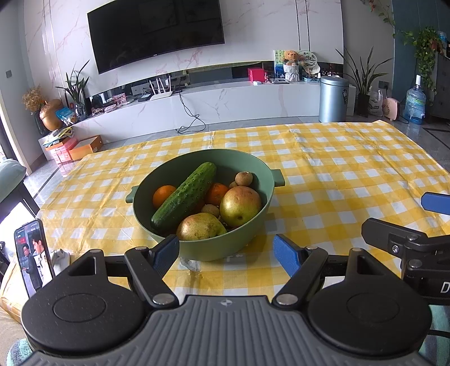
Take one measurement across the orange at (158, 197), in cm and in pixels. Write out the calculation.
Actual span ≈ 4.1 cm
Edge pixels: (152, 204), (170, 185)
Span in pixels = √((170 − 152)² + (204 − 185)²) = 26 px
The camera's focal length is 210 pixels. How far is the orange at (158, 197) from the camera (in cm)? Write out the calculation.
Depth = focal length × actual span / span in pixels = 210 × 4.1 / 26 = 33.1 cm
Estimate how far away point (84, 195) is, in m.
0.44
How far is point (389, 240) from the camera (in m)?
0.10
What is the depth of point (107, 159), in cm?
58.2
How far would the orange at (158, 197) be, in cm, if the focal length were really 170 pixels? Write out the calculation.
Depth = focal length × actual span / span in pixels = 170 × 4.1 / 26 = 26.8 cm
